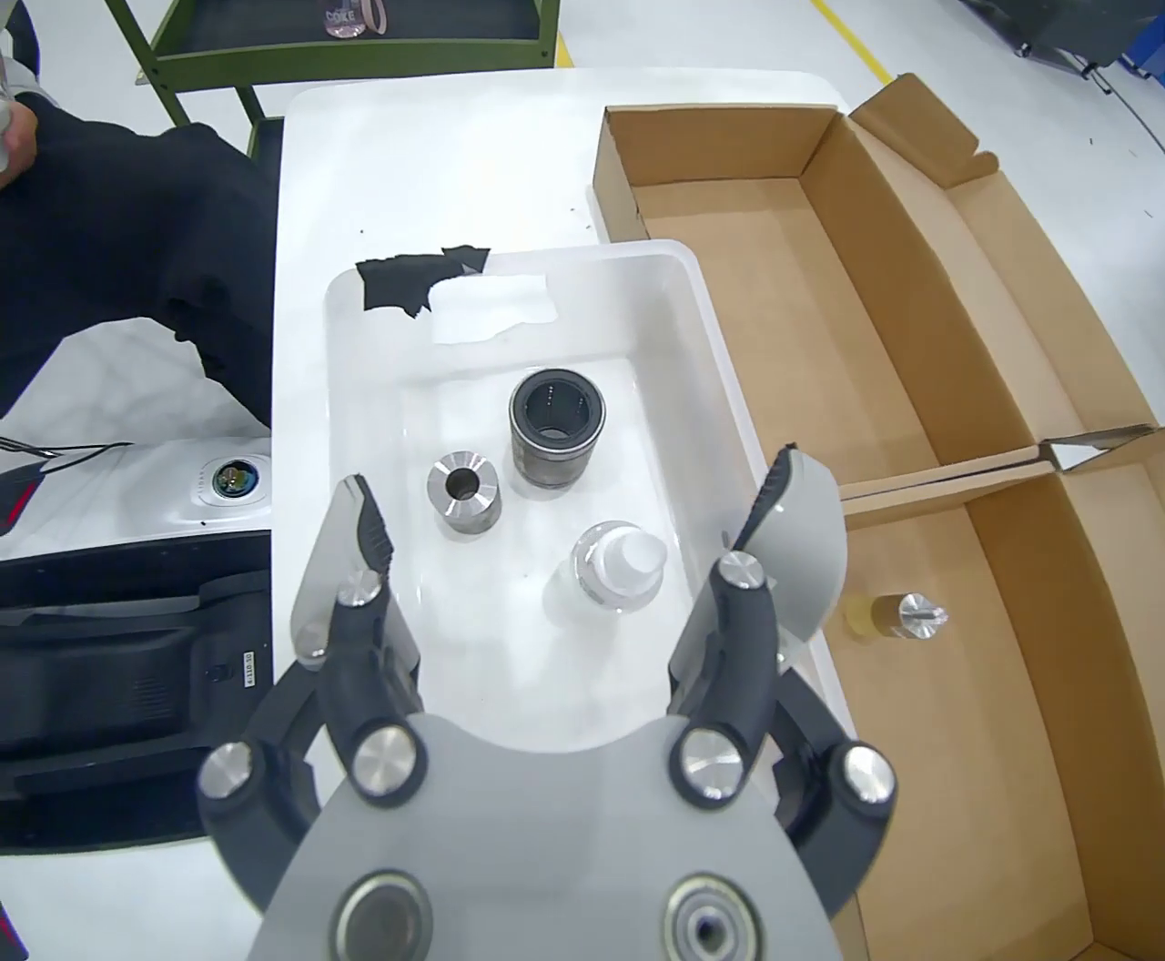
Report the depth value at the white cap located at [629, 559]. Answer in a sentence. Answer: Seen from the camera, the white cap located at [629, 559] lies at a depth of 144 millimetres.
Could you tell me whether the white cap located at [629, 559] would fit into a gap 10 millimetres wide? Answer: no
